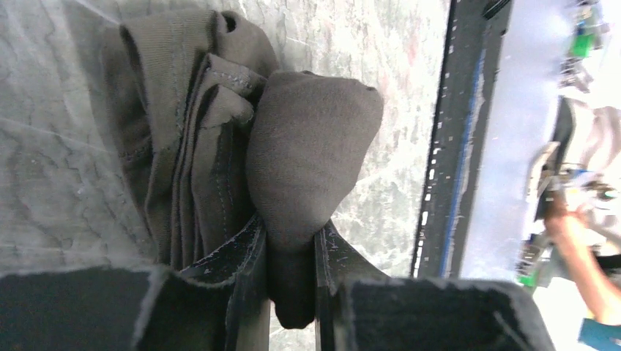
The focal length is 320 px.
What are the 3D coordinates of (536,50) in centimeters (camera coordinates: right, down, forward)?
(31.7, -17.9, 43.8)

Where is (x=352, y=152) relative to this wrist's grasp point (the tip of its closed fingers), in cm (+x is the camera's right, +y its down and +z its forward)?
(2.2, -2.7, -3.4)

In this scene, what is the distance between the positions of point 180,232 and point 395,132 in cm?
16.3

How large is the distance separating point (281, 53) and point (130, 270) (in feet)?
0.417

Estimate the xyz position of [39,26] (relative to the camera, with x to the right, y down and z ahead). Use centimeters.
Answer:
(-7.4, -4.1, 8.5)

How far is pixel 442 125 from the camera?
0.897 ft

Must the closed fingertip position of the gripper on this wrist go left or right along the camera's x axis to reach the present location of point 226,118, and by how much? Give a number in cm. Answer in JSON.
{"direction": "left", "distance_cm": 2.4}

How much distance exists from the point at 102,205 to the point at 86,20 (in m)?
0.058

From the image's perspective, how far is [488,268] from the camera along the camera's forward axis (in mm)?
492

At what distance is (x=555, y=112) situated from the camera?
0.640 meters

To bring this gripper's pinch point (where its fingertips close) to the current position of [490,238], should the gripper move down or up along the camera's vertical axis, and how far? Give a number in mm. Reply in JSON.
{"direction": "down", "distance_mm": 71}

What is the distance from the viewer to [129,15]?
3.91 inches

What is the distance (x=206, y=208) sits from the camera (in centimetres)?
11.4

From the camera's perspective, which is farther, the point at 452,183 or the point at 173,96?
the point at 452,183

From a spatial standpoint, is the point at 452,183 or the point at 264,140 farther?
the point at 452,183

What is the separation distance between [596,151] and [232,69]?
1.154m

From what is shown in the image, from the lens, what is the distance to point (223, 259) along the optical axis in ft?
0.277

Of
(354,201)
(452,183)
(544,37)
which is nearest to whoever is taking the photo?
(354,201)

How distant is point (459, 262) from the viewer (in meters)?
0.375

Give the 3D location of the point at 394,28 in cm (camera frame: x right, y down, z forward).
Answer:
(5.3, -9.4, 19.8)

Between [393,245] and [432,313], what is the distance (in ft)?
0.775

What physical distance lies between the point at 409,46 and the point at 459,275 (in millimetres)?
296

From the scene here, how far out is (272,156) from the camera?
0.107 meters

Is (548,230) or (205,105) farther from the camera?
(548,230)

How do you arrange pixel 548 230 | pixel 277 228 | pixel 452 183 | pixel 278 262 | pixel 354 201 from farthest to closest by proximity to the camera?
pixel 548 230
pixel 452 183
pixel 354 201
pixel 277 228
pixel 278 262

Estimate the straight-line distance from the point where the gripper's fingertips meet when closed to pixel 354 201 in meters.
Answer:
0.066

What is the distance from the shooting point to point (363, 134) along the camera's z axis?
115 mm
